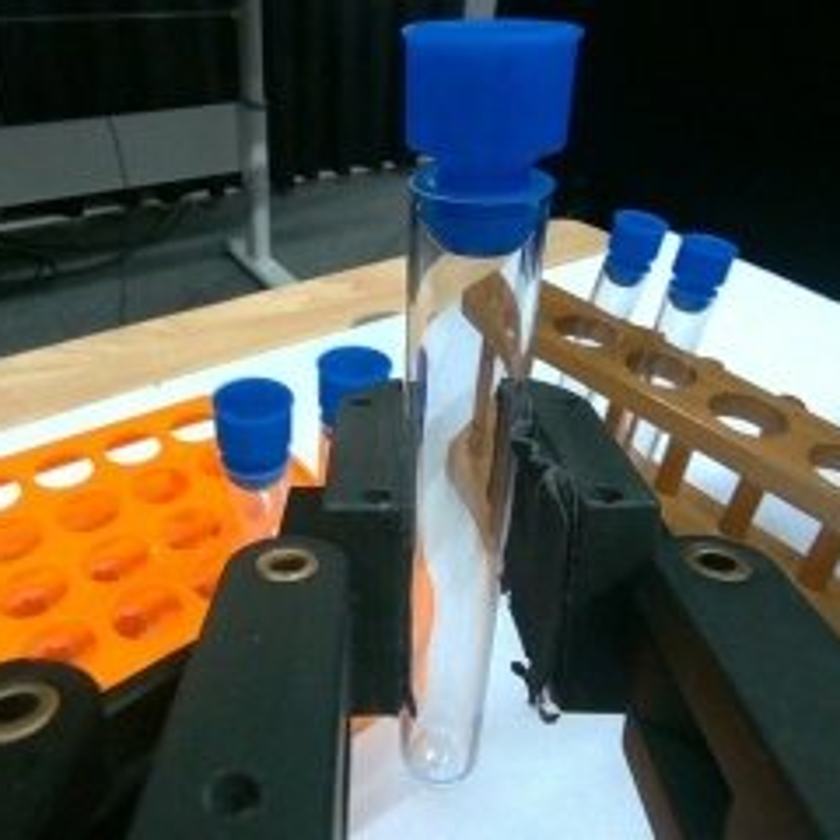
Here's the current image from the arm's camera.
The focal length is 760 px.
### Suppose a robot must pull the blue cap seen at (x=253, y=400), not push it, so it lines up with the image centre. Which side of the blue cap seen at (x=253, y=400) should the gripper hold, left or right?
Right.

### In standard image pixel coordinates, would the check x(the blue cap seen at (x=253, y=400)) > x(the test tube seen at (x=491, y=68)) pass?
No.

